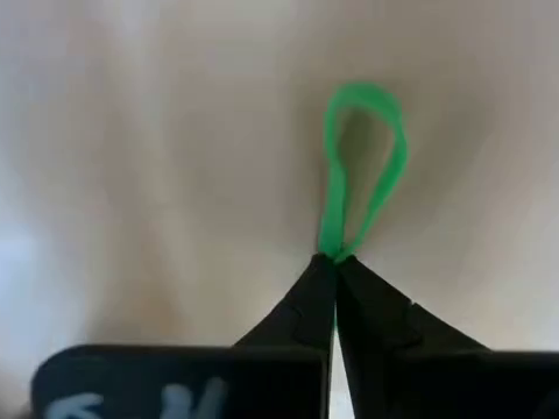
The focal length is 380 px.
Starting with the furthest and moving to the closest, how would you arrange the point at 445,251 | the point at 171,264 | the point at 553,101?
the point at 171,264 → the point at 445,251 → the point at 553,101

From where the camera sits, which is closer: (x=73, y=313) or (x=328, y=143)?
(x=328, y=143)

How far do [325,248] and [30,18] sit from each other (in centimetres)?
8.3

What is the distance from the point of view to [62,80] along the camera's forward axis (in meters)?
0.09

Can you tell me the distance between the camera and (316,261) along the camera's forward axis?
102mm

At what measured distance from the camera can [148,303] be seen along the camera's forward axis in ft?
0.42

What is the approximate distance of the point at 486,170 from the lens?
7.8cm

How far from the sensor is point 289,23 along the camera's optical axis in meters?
0.07

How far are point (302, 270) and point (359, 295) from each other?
0.03 metres

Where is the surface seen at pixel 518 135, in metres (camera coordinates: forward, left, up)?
(0.073, -0.047, 0.015)

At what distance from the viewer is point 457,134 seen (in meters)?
0.07

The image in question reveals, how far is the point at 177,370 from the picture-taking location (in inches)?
1.38

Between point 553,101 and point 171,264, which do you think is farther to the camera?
point 171,264

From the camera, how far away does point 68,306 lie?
0.14 metres

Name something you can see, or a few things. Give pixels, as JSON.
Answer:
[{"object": "green band", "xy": [360, 163]}]

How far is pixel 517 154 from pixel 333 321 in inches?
1.98

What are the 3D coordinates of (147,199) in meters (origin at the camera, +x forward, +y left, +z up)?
(0.102, 0.035, 0.003)
